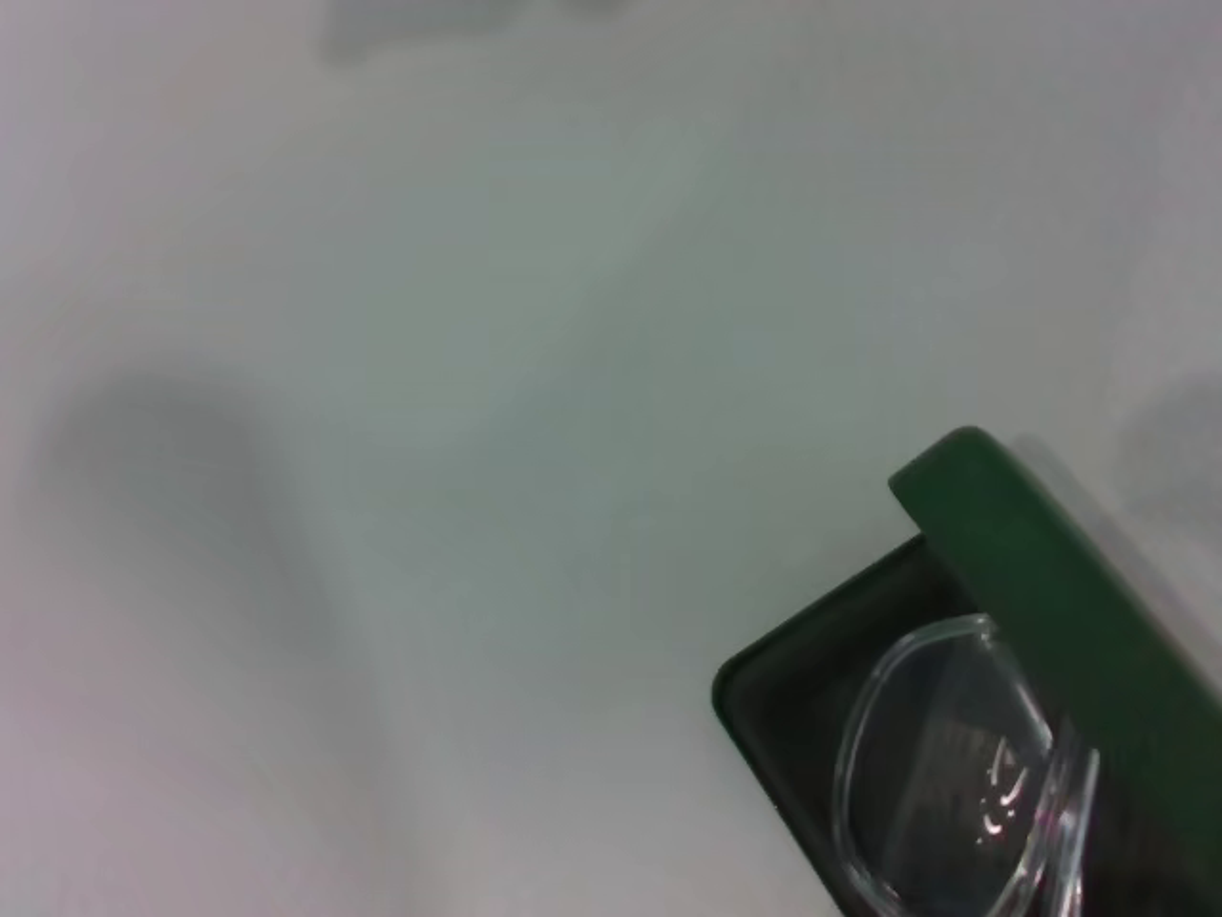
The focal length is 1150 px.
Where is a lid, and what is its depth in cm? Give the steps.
Location: (1075, 625)
Edge pixels: (1047, 690), (1147, 610)
Apparent span = √((1147 - 1047)² + (690 - 610)²) = 128 px
Actual span ≈ 1.8 cm
Distance from the camera = focal length × actual span / apparent span = 1150 × 1.8 / 128 = 16.2 cm
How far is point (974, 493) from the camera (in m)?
0.18
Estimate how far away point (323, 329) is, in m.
0.30
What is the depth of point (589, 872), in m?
0.25
